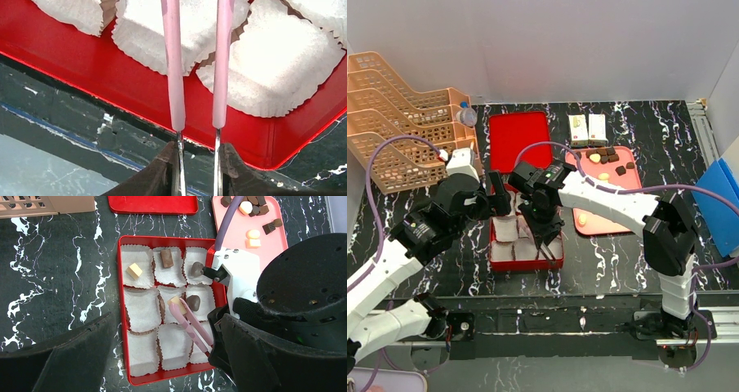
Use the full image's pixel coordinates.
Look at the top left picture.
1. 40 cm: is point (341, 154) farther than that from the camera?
No
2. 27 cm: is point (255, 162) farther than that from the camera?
No
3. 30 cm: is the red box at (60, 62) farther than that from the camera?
No
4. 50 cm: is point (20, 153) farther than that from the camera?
No
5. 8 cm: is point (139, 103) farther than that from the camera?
Yes
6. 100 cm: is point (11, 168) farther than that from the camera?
No
